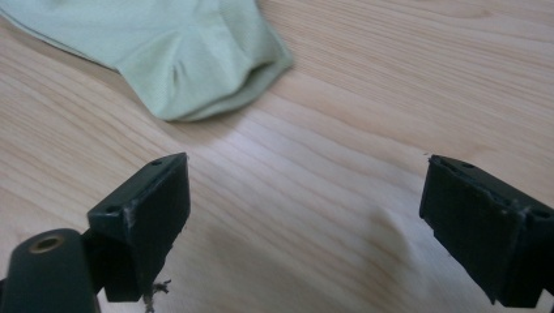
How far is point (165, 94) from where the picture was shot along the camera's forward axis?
13.5 cm

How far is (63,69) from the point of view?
0.513ft

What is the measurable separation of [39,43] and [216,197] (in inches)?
5.92

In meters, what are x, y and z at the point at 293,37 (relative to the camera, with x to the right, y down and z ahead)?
(0.010, -0.069, 0.165)

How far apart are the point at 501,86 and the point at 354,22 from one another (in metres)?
0.085

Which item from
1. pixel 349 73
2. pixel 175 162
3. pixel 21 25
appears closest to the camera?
pixel 175 162

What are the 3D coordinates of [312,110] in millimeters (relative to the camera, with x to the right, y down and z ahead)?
(18, -23, 139)

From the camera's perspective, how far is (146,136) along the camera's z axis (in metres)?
0.134

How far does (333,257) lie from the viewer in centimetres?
10.7

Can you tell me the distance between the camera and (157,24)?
0.156 meters

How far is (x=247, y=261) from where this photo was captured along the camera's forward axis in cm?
10.7

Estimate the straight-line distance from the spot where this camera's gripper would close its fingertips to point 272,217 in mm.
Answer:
21

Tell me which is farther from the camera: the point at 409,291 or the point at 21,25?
the point at 21,25

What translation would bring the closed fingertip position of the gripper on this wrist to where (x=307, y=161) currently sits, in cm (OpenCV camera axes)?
(0.5, -0.4, 1.4)

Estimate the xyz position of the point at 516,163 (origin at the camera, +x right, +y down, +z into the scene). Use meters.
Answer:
(0.106, 0.003, 0.124)

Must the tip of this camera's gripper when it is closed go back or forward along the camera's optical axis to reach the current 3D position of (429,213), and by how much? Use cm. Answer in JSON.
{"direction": "back", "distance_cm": 2.4}

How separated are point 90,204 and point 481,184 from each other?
0.456 ft

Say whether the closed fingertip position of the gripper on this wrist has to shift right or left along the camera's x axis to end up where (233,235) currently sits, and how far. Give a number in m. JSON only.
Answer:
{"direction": "left", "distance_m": 0.026}

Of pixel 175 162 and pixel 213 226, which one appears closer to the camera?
pixel 175 162

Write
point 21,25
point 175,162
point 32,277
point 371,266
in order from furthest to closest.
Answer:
point 21,25, point 371,266, point 175,162, point 32,277

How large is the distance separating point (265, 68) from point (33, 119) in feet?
0.390

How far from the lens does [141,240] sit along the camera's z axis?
65mm

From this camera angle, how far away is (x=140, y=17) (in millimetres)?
164

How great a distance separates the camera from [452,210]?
3.09 inches

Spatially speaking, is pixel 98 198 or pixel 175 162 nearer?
pixel 175 162

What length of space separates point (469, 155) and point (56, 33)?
229 millimetres

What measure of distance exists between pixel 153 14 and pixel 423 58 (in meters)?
0.155
